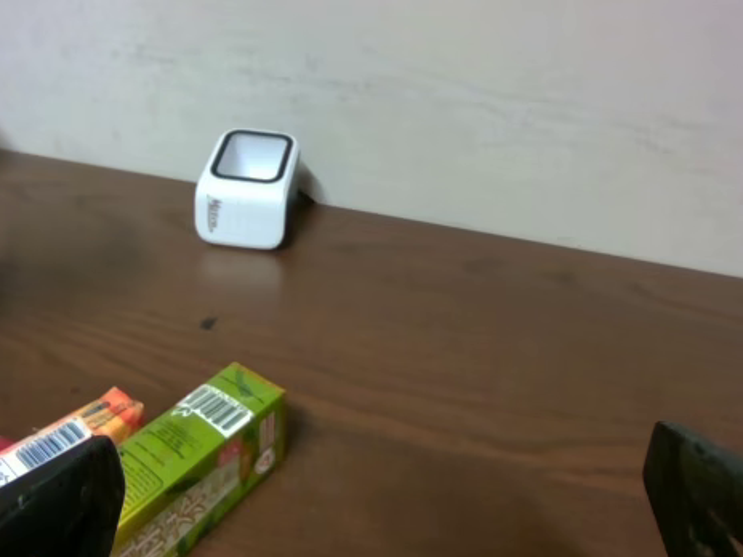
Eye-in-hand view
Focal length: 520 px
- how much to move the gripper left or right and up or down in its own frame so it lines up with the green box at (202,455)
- 2.9 inches left, then 3.4 inches down.
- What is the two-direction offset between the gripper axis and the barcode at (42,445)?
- 5.6 inches left, then 3.3 inches down.
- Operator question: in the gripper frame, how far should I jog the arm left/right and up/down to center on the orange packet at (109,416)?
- 4.9 inches left, then 3.3 inches down.
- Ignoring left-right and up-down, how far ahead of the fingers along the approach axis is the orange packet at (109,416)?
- 4.8 inches.
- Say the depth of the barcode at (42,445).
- 8.7 inches.
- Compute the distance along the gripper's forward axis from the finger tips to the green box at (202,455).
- 3.9 inches.
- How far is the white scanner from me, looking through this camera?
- 19.2 inches.
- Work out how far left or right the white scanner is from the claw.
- 4.8 inches left.
